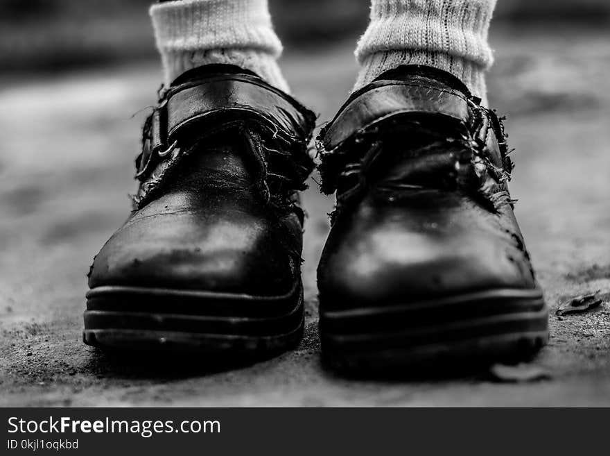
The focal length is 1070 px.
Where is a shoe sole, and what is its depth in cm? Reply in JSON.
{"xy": [436, 333], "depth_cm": 37.8}
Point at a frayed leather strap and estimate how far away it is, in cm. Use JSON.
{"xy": [220, 107], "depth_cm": 45.8}
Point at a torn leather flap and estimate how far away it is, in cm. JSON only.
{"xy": [415, 144], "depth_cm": 42.5}
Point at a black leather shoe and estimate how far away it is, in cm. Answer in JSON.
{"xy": [421, 232], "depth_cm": 40.0}
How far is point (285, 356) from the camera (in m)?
0.424
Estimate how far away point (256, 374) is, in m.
0.405
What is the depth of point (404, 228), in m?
0.404
